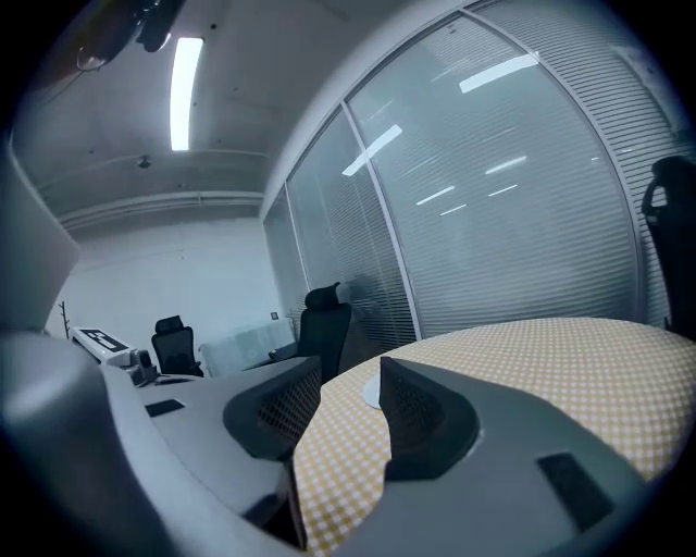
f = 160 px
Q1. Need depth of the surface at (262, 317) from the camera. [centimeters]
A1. about 220.6 cm

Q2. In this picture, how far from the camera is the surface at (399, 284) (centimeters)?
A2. about 90.0 cm

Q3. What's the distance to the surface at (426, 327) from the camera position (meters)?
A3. about 0.808 m

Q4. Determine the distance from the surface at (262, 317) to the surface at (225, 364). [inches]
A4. about 33.0 in

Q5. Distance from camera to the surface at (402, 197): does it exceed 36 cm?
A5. yes

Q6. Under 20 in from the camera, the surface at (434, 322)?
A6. no

